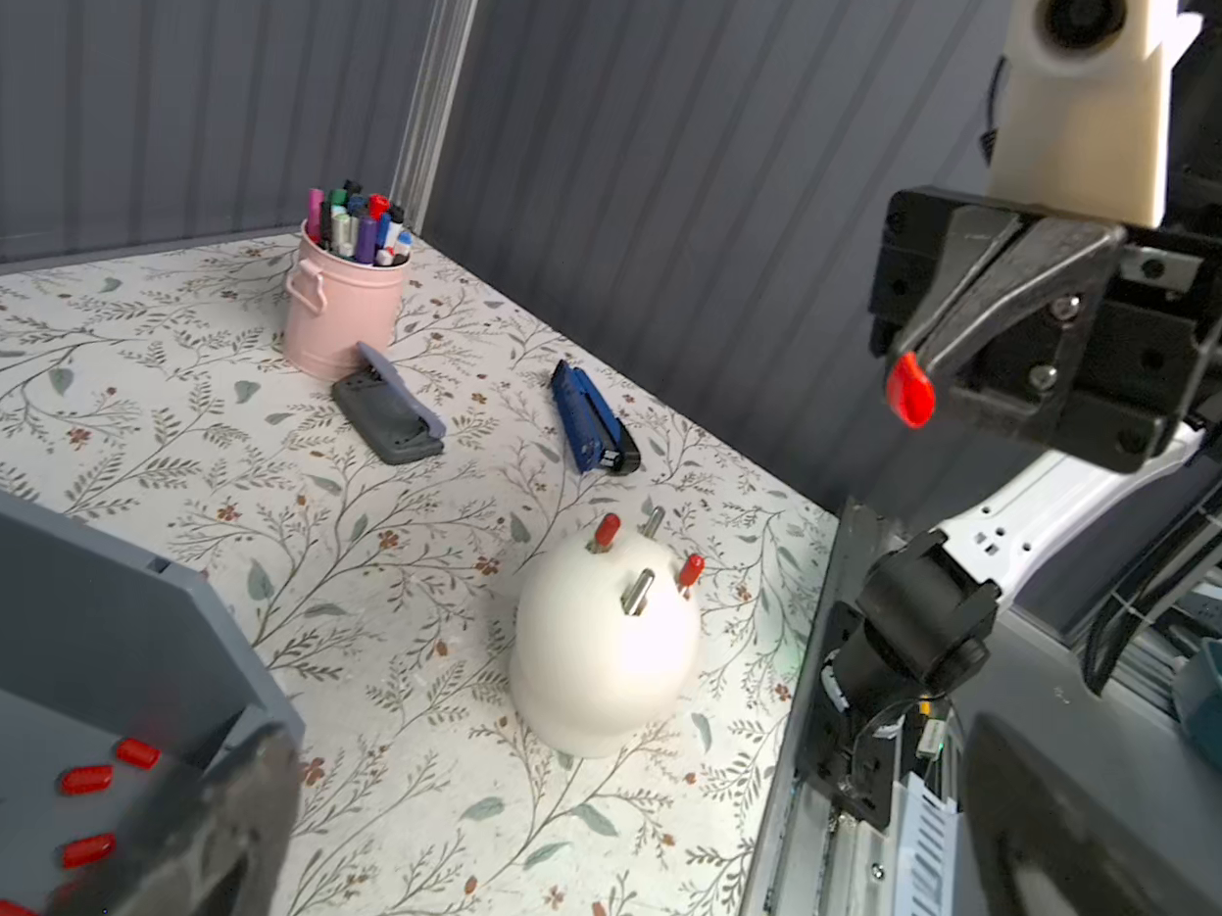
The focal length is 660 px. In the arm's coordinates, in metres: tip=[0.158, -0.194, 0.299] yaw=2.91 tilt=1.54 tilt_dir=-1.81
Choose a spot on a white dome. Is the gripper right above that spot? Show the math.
White dome: pixel (605, 658)
Spot straight below the gripper: below the picture
Error right in the picture ≈ 0.073 m
Error up in the picture ≈ 0.197 m
Picture right, in the arm's axes = (cos(yaw), sin(yaw)) = (cos(2.91), sin(2.91)) = (-0.973, 0.230)
Picture up, in the arm's axes = (-sin(yaw), cos(yaw)) = (-0.230, -0.973)
Move = error right × picture right + error up × picture up = 0.073 × (-0.973, 0.230) + 0.197 × (-0.230, -0.973) = (-0.116, -0.175) m
New position = tip + move = (0.158, -0.194) + (-0.116, -0.175) = (0.042, -0.369) m
Distance to move = √((-0.116)² + (-0.175)²) = 0.210 m
Lined up (within 0.02 m)? 0.210 ≥ 0.02, so no
